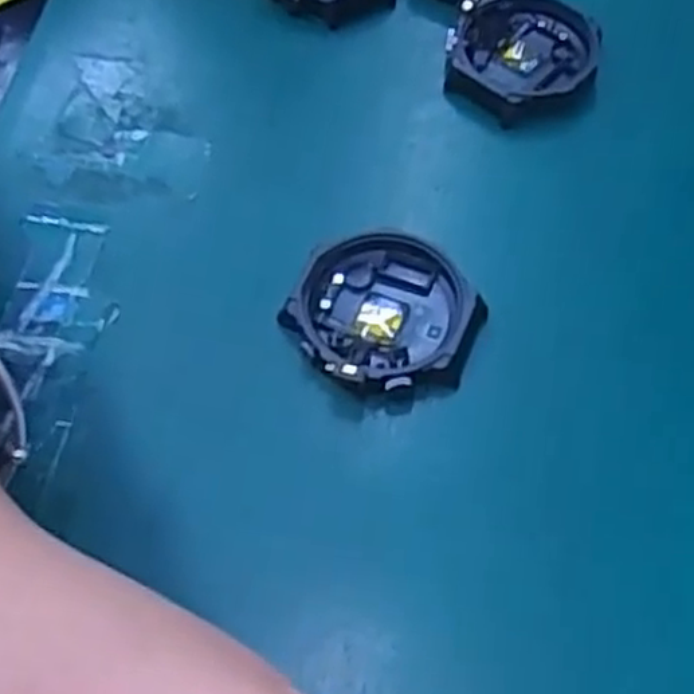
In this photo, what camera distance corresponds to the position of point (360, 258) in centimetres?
28.3

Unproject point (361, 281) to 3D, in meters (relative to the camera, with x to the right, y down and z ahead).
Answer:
(0.005, -0.020, 0.282)

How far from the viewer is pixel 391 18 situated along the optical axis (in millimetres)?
340

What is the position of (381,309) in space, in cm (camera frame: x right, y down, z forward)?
(1.1, -1.1, 27.8)

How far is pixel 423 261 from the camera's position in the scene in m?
0.283

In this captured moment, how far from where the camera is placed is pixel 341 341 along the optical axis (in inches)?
10.68

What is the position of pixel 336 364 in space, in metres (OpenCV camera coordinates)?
(-0.003, 0.004, 0.261)

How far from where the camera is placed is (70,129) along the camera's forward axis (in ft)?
1.050

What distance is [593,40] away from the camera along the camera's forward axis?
0.317m

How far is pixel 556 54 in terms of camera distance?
1.068 ft

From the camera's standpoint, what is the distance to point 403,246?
28.4cm

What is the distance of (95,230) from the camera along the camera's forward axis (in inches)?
11.66
